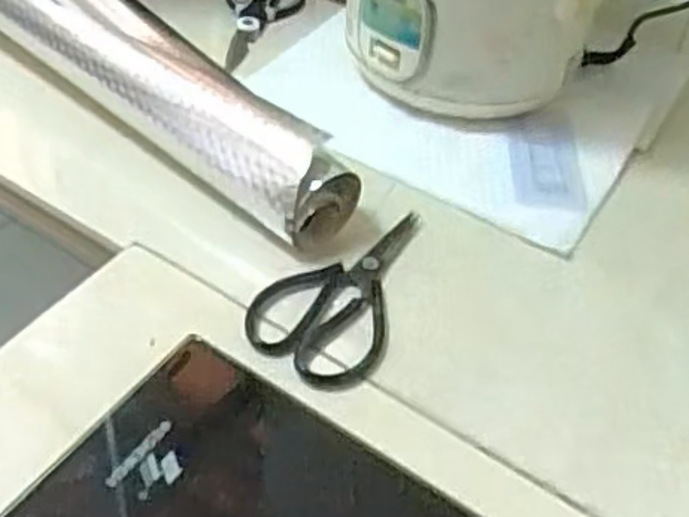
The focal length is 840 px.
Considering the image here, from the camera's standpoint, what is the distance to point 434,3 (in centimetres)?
69.9

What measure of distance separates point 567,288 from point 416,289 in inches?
4.50

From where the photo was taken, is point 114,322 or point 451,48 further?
point 451,48

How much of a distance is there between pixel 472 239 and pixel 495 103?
15.7 centimetres

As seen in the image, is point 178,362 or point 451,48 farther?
point 451,48

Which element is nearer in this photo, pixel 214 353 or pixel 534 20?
pixel 214 353

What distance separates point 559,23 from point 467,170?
0.146 m

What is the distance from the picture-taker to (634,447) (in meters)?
0.562

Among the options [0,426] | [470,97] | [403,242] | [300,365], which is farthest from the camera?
[470,97]

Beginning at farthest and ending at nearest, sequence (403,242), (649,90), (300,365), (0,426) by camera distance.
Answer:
1. (649,90)
2. (403,242)
3. (300,365)
4. (0,426)

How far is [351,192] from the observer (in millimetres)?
636

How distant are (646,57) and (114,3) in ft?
1.787

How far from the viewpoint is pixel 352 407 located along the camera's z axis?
0.556 meters

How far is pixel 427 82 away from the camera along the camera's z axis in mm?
753

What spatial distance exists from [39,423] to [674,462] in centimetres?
39.1

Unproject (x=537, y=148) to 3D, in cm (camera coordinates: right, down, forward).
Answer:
(16.9, -9.9, 75.3)

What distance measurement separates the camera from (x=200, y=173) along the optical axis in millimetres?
678

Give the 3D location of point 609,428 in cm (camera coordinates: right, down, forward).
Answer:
(16.6, 10.5, 57.0)

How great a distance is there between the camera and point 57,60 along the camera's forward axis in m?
0.747

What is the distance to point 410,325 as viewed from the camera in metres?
0.612

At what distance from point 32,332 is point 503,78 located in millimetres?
448

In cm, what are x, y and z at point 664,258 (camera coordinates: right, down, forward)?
(24.8, -0.3, 68.7)

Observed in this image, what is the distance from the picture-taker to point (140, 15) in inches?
31.94
